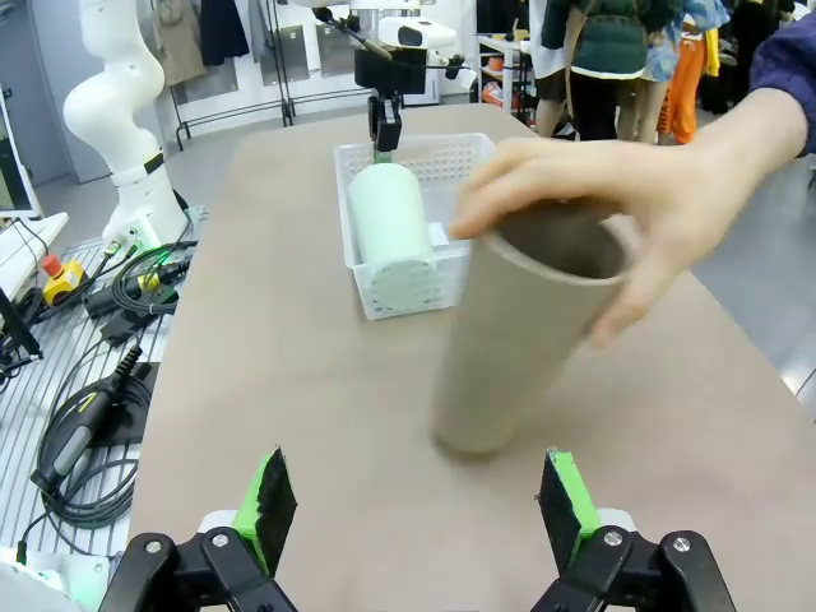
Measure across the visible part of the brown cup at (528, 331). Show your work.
True size ≈ 6.6 cm
Opposite edges: (462, 285), (565, 358)
Apparent size = √((565 - 462)² + (358 - 285)²) = 126 px
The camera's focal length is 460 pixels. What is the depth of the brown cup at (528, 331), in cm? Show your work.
Distance from the camera = focal length × true size / apparent size = 460 × 6.6 / 126 = 24.1 cm
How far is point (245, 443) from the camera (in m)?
0.35
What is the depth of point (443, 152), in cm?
60.6
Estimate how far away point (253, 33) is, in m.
3.10
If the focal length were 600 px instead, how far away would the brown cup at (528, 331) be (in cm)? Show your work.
Distance from the camera = focal length × true size / apparent size = 600 × 6.6 / 126 = 31.4 cm
